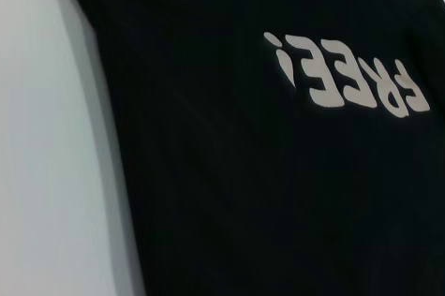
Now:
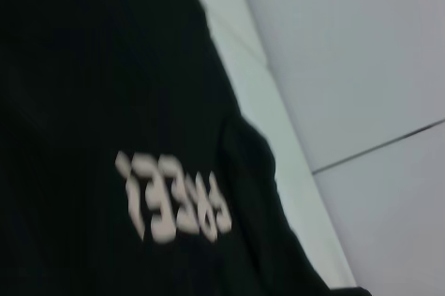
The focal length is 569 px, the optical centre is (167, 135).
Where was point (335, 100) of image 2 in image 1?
out of view
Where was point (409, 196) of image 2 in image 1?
out of view
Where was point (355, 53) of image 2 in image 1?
out of view
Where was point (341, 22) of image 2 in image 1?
out of view
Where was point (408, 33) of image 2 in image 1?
out of view
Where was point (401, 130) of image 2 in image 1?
out of view
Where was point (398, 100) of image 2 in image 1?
out of view
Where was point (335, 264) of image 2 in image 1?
out of view
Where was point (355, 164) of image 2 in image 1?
out of view
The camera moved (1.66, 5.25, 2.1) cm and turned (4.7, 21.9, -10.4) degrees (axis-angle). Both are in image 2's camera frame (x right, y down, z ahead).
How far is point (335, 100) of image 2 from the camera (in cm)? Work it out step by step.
Same point in image 1: out of view, so can't triangulate
Depth ≈ 95.6 cm
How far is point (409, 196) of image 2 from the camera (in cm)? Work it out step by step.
Same point in image 1: out of view, so can't triangulate
Depth ≈ 88.5 cm
